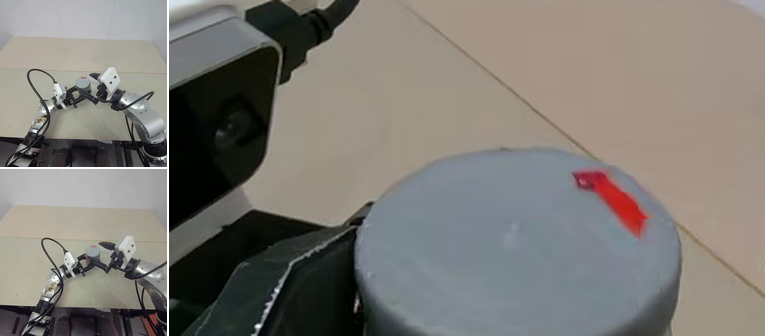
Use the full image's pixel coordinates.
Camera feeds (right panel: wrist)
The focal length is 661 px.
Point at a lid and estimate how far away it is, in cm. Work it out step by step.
Position in the image: (518, 260)
Opposite edges: (356, 273), (679, 273)
Size in pixels = 679 - 356 = 323 px
True size ≈ 4.5 cm
Depth = focal length × true size / size in pixels = 661 × 4.5 / 323 = 9.2 cm
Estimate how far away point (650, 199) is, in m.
0.105
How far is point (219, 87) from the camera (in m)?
0.129
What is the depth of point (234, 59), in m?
0.129
